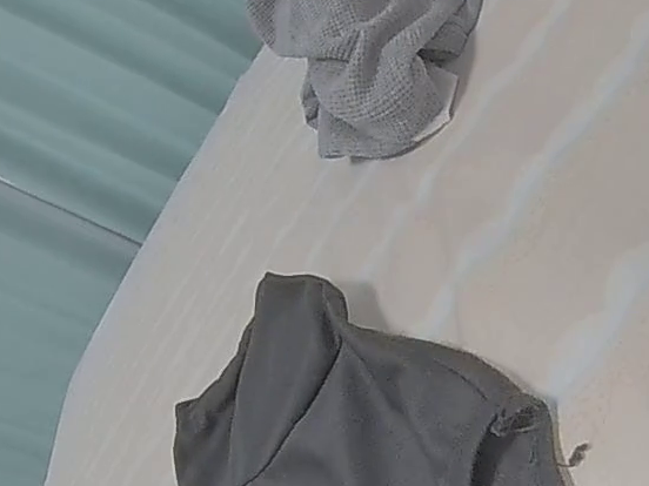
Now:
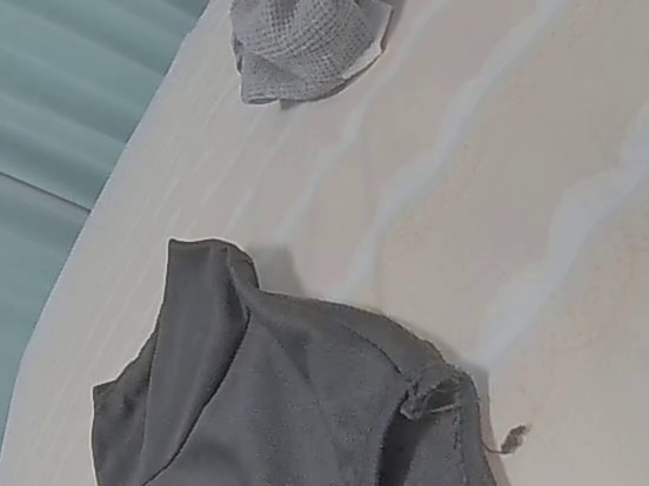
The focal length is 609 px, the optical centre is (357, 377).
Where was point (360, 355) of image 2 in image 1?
[449, 383]
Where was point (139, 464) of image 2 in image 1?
[226, 474]
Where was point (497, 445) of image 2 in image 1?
[566, 459]
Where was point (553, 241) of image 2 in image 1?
[609, 297]
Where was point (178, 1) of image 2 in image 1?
[225, 39]
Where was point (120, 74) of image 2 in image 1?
[167, 109]
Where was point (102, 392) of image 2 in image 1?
[185, 409]
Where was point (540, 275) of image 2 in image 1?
[599, 324]
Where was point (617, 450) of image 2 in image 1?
out of view
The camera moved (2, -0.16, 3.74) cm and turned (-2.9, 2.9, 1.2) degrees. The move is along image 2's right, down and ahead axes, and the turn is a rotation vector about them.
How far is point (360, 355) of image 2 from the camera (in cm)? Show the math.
In image 1: (449, 383)
Lens distortion: small
With the camera's turn undone = (449, 383) rotated by (2.9, -2.9, -1.2) degrees = (418, 351)
Parallax in x = 418 - 360 = 58 px
Pixels from centre = 418 - 357 = 61 px
Depth = (focal length · move right - pixels from centre · move ahead) / parallax = (609 · 2 - 61 · 3.74) / 58 = (1218 - 228.14) / 58 = 989.86 / 58 = 17.1 cm
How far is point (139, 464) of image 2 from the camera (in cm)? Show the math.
In image 1: (226, 474)
Lens distortion: too large to triangulate
Depth ≈ 31.7 cm
